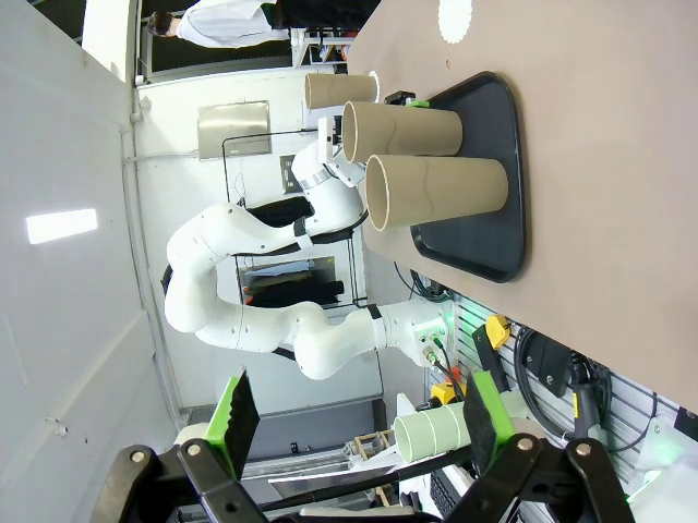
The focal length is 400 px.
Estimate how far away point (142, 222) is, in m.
3.965
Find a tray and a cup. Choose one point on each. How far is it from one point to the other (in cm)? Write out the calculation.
Tray: pixel (483, 245), depth ≈ 52.3 cm
Cup: pixel (410, 190), depth ≈ 40.3 cm
Difference across the image ≈ 13.0 cm
Depth difference = 52.3 - 40.3 = 12.0 cm
Distance = √(difference across the image² + depth difference²) = √(13.0² + 12.0²) = 17.7 cm
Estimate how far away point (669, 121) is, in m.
0.212
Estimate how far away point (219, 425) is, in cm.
10.9
